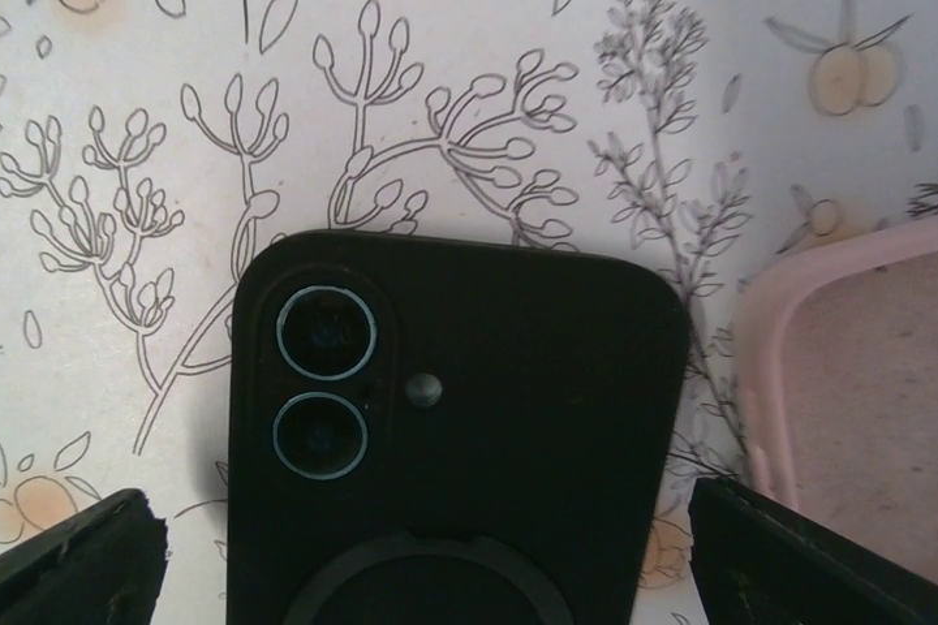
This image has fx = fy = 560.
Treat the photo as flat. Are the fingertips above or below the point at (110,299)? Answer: Below
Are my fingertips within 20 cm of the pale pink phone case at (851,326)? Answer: Yes
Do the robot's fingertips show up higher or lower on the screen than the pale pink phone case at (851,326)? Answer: Lower
